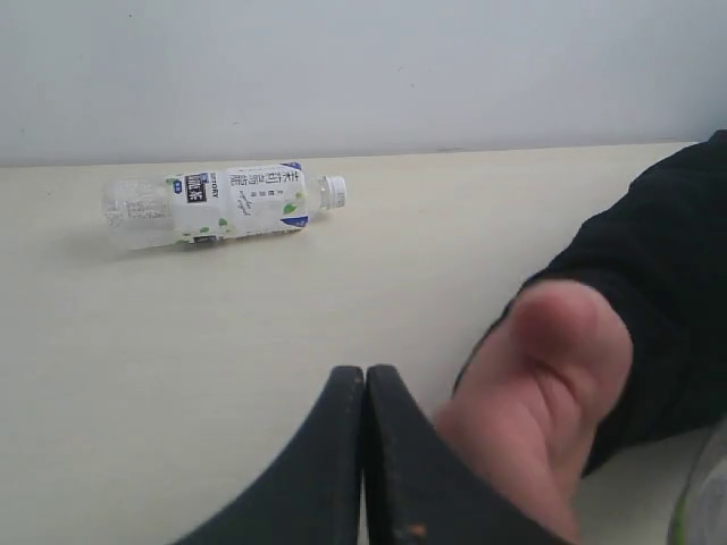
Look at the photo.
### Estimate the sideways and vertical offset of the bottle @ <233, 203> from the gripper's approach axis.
left 110 millimeters, down 59 millimeters

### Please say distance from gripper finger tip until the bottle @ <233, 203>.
397 millimeters

